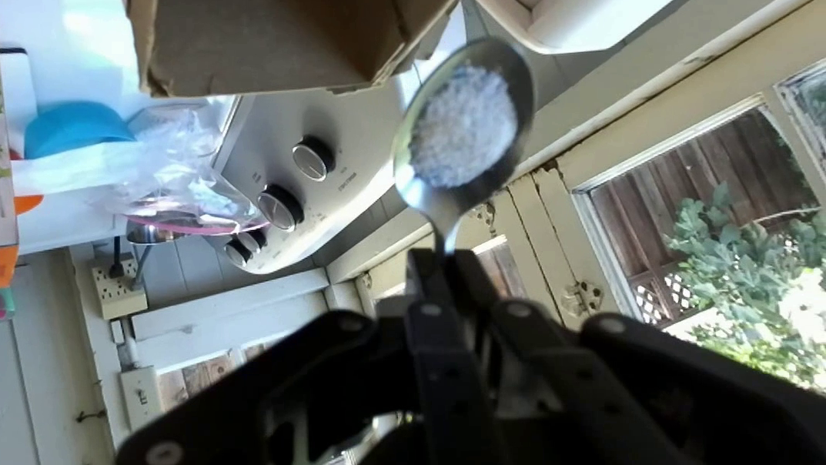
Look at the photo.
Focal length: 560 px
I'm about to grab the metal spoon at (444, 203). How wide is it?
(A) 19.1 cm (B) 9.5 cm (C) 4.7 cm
C
